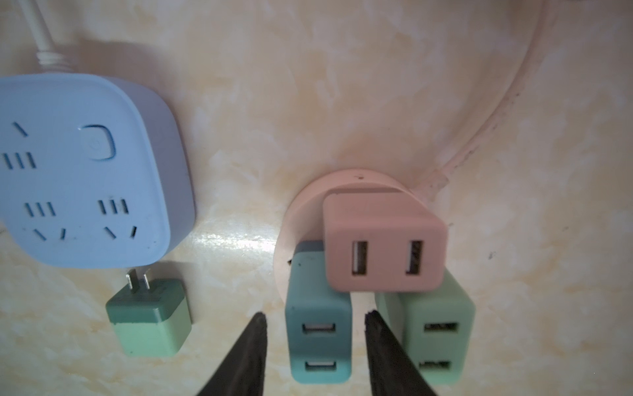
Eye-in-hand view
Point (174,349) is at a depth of 157 millimeters.
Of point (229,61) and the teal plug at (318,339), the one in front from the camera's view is the teal plug at (318,339).
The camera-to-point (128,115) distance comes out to 106 millimeters.
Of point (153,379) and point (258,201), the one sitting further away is point (153,379).
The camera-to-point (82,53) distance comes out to 125 millimeters.
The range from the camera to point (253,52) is 124 millimeters.
